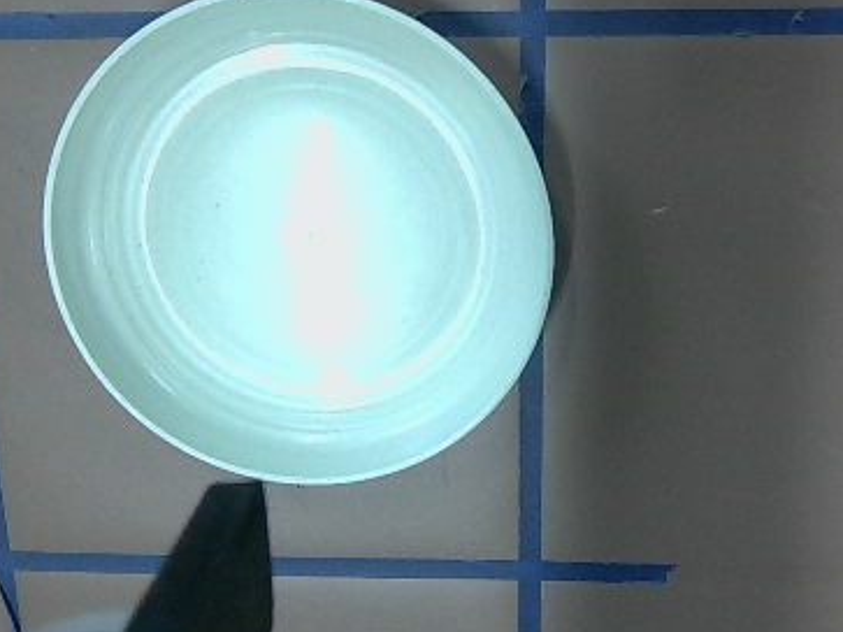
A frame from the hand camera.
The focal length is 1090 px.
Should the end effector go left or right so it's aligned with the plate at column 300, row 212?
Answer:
The plate at column 300, row 212? left.
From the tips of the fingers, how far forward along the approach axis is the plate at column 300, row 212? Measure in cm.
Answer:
Approx. 27.4 centimetres.
